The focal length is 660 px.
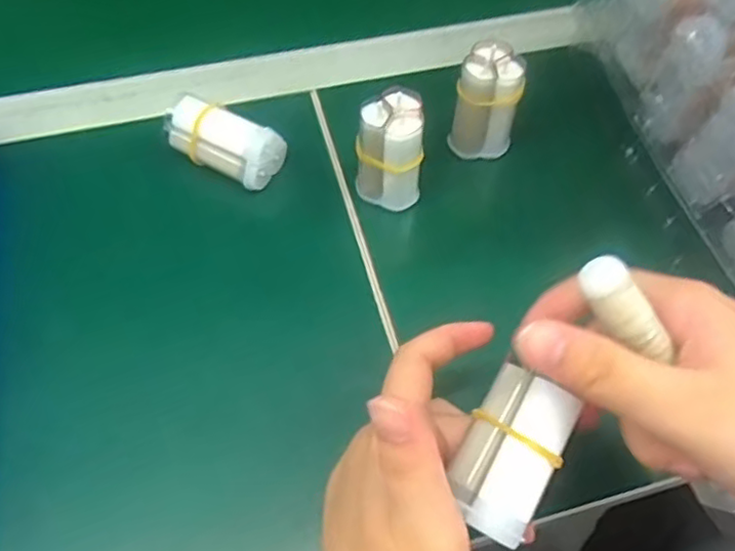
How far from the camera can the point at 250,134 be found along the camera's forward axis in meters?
0.380

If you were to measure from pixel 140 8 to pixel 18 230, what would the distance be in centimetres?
59.3

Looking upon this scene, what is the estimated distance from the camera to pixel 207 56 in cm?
88.9

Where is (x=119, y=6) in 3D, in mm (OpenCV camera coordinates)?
(-311, -338, 837)

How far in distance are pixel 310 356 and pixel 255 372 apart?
0.029m

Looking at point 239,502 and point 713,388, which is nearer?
point 713,388

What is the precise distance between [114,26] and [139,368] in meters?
0.667

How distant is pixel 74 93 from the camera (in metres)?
0.434

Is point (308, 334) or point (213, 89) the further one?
point (213, 89)

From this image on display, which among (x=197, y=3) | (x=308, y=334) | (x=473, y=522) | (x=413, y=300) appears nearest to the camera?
(x=473, y=522)

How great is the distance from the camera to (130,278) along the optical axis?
354mm

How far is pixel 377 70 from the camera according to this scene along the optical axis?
44.5 cm

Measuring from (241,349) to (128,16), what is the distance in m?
0.666

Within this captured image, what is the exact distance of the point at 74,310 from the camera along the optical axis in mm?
337

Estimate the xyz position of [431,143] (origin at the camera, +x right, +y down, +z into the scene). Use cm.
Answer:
(4.1, -8.5, 42.6)

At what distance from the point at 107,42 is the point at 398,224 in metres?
0.622

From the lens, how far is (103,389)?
322 millimetres

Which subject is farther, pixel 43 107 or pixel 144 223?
pixel 43 107

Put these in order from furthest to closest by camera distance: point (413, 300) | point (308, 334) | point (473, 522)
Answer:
point (413, 300) → point (308, 334) → point (473, 522)

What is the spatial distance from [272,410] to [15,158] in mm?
211

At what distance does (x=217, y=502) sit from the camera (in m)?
0.304

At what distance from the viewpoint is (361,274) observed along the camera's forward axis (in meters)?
0.368

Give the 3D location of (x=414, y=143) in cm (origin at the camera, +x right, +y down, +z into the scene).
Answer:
(2.5, -7.0, 35.0)
